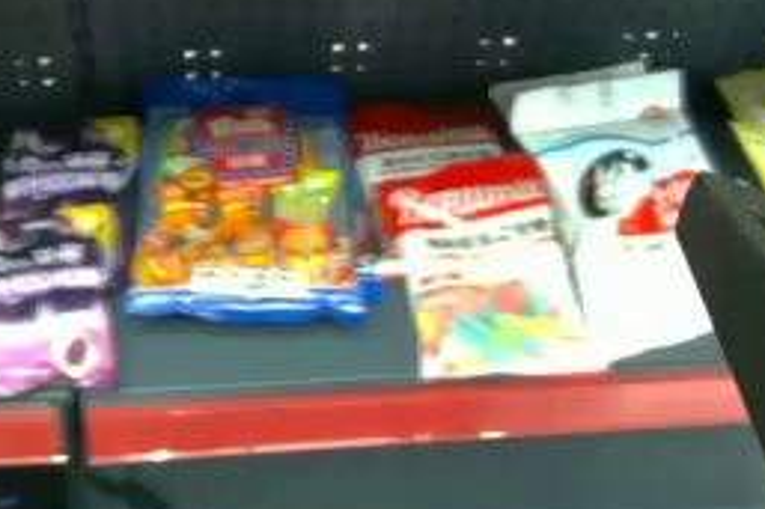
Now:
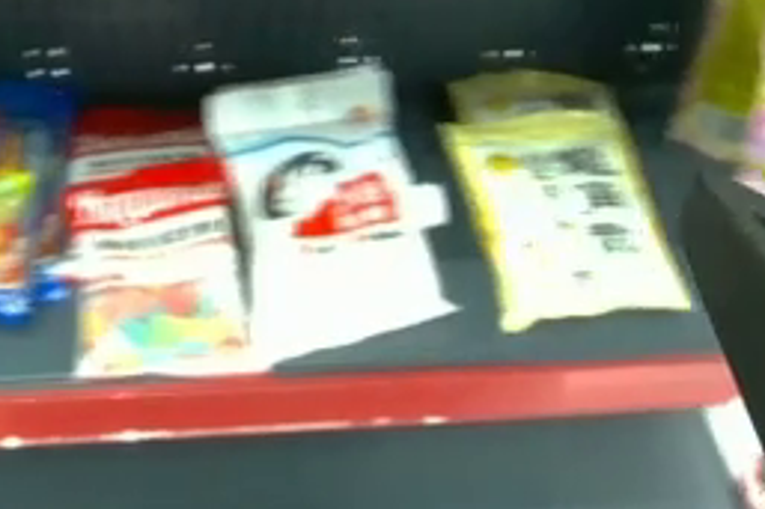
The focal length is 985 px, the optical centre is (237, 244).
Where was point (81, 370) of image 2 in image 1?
[427, 370]
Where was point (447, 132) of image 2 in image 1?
[736, 130]
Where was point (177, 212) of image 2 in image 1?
[501, 211]
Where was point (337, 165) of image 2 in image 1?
[649, 162]
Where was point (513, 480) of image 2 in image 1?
[725, 476]
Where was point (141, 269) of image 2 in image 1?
[471, 268]
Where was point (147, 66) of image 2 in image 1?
[424, 63]
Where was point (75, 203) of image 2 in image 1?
[397, 202]
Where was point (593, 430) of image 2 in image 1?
out of view
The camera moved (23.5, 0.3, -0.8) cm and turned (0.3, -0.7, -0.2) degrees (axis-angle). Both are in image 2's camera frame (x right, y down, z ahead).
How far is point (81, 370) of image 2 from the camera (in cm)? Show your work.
Match in image 1: (427, 370)
Lens distortion: small
With the camera's turn undone = (427, 370) rotated by (-0.3, 0.7, 0.2) degrees = (439, 376)
Parallax in x = 439 - 81 = 358 px
Pixels from centre = 439 - 237 = 202 px
Depth = (focal length × move right - pixels from centre × move ahead) / parallax = (985 × 23.5 - 202 × (-0.8)) / 358 = (23147.5 - (-161.6)) / 358 = 23309.1 / 358 = 65.1 cm
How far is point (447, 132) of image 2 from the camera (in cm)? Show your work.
Match in image 1: (736, 130)
Lens distortion: small
With the camera's turn undone = (736, 130) rotated by (-0.3, 0.7, 0.2) degrees = (751, 136)
Parallax in x = 751 - 447 = 304 px
Pixels from centre = 751 - 237 = 514 px
Depth = (focal length × move right - pixels from centre × move ahead) / parallax = (985 × 23.5 - 514 × (-0.8)) / 304 = (23147.5 - (-411.2)) / 304 = 23558.7 / 304 = 77.5 cm
